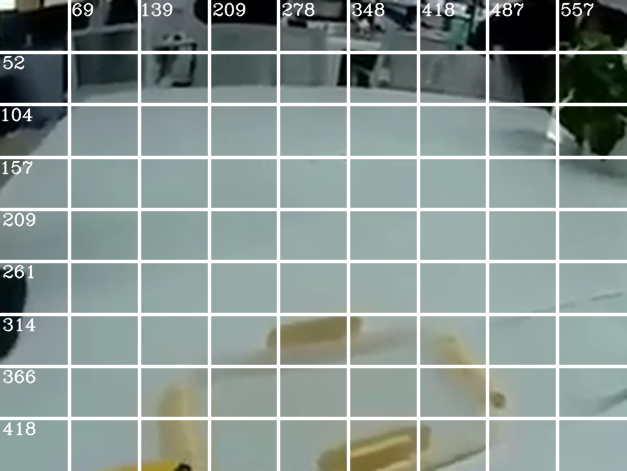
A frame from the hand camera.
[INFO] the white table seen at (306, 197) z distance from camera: 20 inches.
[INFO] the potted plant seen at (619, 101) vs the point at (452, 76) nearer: The potted plant seen at (619, 101).
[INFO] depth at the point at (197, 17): 95 inches.
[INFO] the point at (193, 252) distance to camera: 16 inches.
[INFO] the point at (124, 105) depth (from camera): 37 inches.
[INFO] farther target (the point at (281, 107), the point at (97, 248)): The point at (281, 107).
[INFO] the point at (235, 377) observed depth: 11 inches.
